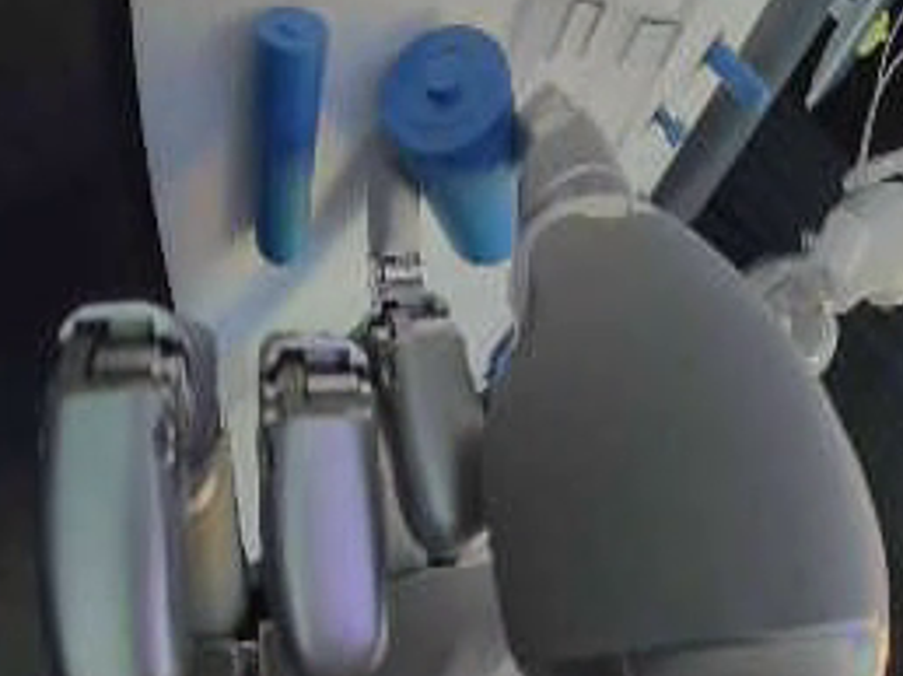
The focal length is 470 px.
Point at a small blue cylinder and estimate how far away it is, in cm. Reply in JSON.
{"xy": [292, 43], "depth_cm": 7.7}
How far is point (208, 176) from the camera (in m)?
0.097
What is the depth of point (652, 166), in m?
0.345
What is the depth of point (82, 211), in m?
0.078
